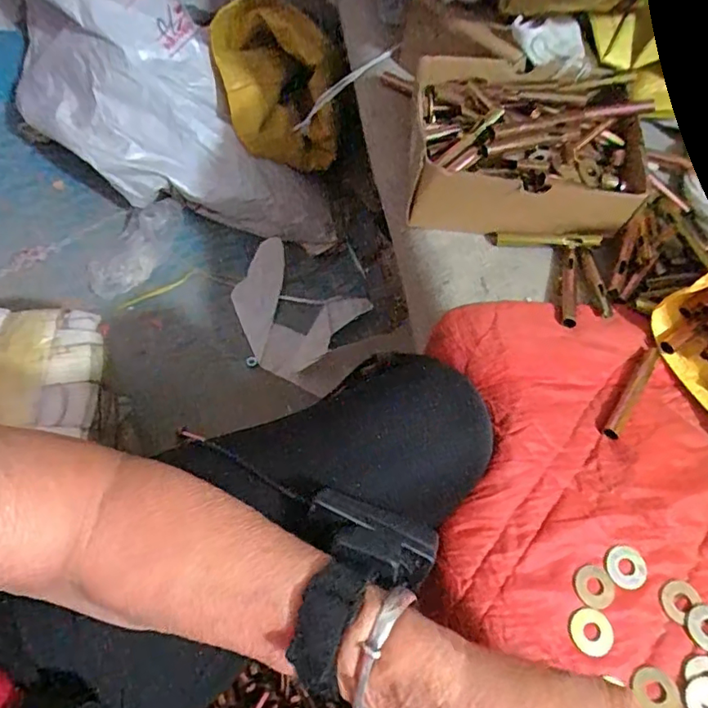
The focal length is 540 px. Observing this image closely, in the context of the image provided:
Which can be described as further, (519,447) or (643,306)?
(643,306)

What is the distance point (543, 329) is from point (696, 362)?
11.3 cm

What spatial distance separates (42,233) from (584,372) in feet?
3.735

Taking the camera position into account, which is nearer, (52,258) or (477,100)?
(477,100)

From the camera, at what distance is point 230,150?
0.903 metres

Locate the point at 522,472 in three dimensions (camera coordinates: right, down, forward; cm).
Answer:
(11.1, 7.8, 35.7)

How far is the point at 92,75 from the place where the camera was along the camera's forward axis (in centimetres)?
89.4

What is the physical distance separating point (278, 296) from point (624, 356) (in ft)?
2.172

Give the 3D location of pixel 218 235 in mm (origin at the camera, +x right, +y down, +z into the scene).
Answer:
(-248, -217, 994)

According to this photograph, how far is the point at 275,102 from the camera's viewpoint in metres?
0.959

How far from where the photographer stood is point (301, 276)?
3.256 ft

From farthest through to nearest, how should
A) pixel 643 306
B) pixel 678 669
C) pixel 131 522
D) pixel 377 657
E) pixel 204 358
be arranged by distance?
pixel 204 358 > pixel 643 306 > pixel 678 669 > pixel 131 522 > pixel 377 657

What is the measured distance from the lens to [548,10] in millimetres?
534

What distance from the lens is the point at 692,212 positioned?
504 mm

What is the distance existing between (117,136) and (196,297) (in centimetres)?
28.7

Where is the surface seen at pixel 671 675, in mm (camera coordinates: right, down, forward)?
(183, 185, 312)

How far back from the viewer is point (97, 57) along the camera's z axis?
0.852 metres

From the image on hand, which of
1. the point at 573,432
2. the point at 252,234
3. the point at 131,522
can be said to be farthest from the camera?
the point at 252,234

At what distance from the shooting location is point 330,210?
1003mm

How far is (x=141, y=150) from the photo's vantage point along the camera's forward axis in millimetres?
905

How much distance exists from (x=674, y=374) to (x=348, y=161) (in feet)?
2.389

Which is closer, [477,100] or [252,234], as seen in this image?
[477,100]

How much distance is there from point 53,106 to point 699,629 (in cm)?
106.4
